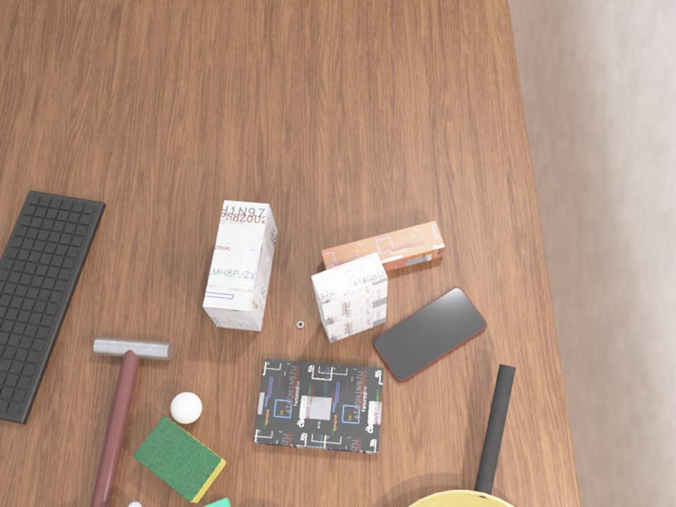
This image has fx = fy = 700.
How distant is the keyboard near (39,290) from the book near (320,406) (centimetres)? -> 46.8
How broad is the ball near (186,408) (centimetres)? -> 4.2
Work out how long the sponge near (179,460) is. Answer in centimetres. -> 10.8
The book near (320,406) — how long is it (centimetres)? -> 17.1
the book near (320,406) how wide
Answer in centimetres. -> 11.7
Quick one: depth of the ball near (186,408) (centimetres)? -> 95.5
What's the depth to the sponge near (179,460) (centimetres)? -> 93.1
